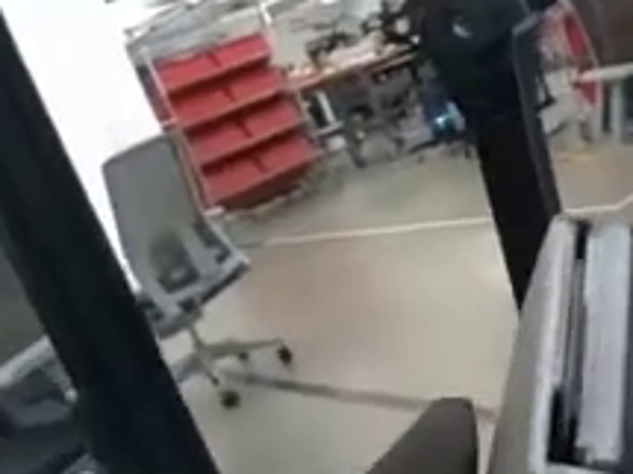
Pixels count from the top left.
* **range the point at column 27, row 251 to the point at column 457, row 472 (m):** 0.37
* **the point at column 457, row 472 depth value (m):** 0.08
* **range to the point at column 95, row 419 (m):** 0.44
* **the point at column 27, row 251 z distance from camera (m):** 0.43
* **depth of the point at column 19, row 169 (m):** 0.42
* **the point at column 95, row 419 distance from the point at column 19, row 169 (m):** 0.11
